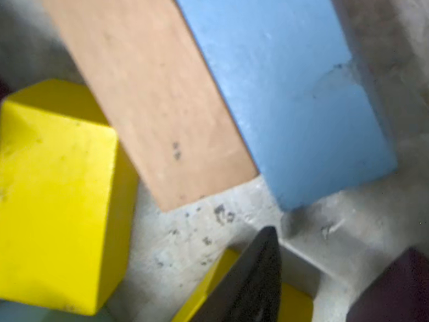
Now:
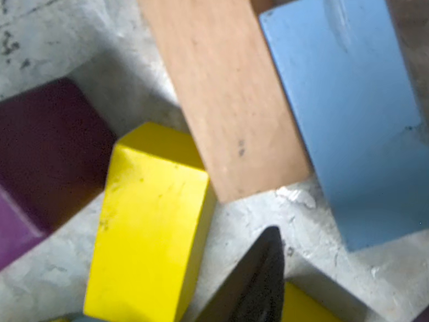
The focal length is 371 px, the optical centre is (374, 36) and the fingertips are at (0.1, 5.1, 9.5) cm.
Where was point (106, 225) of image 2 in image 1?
[3, 195]
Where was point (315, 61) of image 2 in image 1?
out of view
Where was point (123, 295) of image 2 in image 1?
[35, 273]
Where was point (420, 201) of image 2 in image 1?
[361, 148]
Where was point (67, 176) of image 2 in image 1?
out of view
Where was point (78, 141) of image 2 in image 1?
out of view
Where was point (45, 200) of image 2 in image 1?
out of view
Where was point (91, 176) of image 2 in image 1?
out of view
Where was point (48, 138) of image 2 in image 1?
out of view
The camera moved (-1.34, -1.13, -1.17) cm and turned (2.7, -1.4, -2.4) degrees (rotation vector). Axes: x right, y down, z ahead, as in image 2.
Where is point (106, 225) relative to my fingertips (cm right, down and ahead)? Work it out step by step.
Same point in image 1: (3, 195)
Lens distortion: small
With the camera's turn undone = (3, 195) rotated by (-2.7, 1.4, 2.4) degrees = (7, 196)
Shift in x = 7 - 106 = -99 px
Pixels from centre = 7 - 374 = -367 px
Depth = (focal length × move right - pixels from centre × move ahead) / shift = (371 × (-1.34) - (-367) × (-1.17)) / (-99) = (-497.14 - 429.39) / (-99) = -926.53 / (-99) = 9.4 cm
Right of the camera ≈ -6.8 cm
Down from the camera ≈ 4.5 cm
From the fingertips = (right, down, depth) - fingertips = (-6.8, 4.5, 9.4) - (0.1, 5.1, 9.5) = (-6.9, -0.6, -0.1) cm
Between the fingers? no
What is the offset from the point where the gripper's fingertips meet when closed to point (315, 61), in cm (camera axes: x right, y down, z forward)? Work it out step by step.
Same point in image 1: out of view, so can't triangulate
Depth by eye ≈ 8.3 cm
Right of the camera = (x - centre x) × depth / focal length = (315 - 374) × 8.3 / 371 = -1.3 cm
Down from the camera = (y - centre y) × depth / focal length = (61 - 36) × 8.3 / 371 = 0.6 cm
From the fingertips = (right, down, depth) - fingertips = (-1.3, 0.6, 8.3) - (0.1, 5.1, 9.5) = (-1.4, -4.5, -1.2) cm
Between the fingers? no
